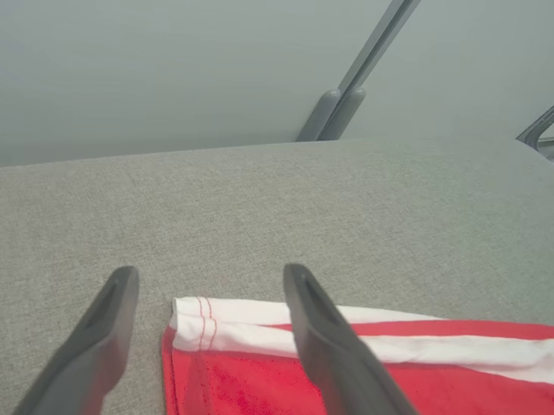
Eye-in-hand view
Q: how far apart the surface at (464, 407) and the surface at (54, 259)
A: about 0.23 m
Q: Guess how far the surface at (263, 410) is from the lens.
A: about 0.17 m
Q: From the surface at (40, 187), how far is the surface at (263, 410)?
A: about 0.18 m
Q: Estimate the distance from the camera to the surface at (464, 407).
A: about 0.21 m
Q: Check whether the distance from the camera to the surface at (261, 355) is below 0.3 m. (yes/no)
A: yes
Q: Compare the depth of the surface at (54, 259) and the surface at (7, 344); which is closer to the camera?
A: the surface at (7, 344)
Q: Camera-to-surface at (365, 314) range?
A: about 0.24 m
